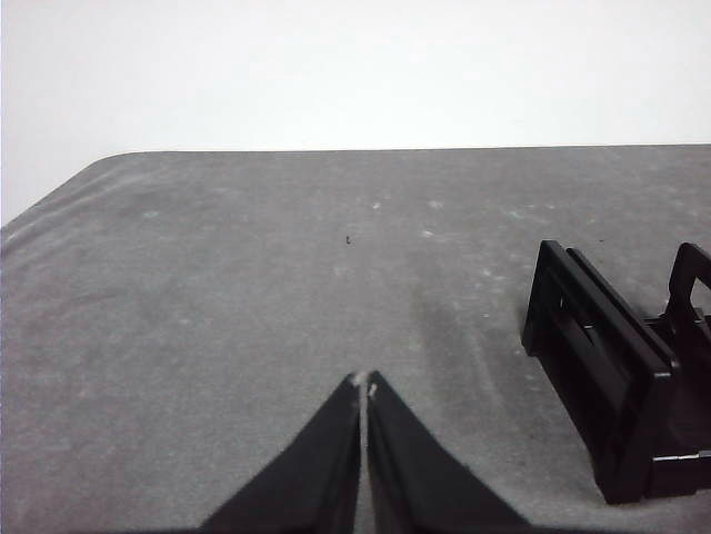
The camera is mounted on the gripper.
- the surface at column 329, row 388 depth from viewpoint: 305mm.
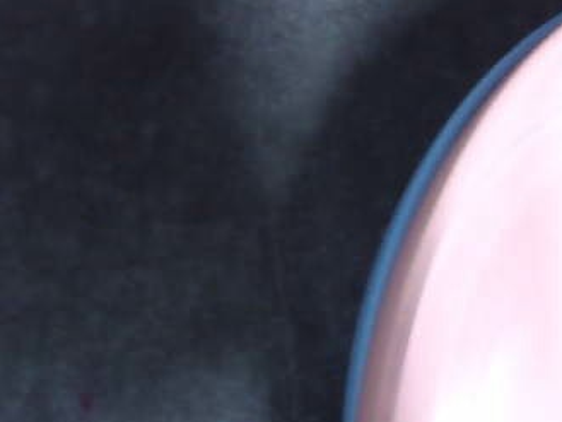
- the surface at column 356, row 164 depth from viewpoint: 165mm.
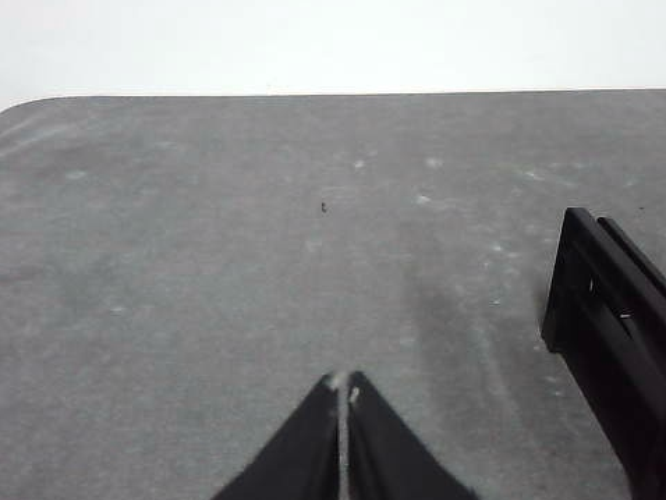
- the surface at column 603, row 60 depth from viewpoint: 705mm.
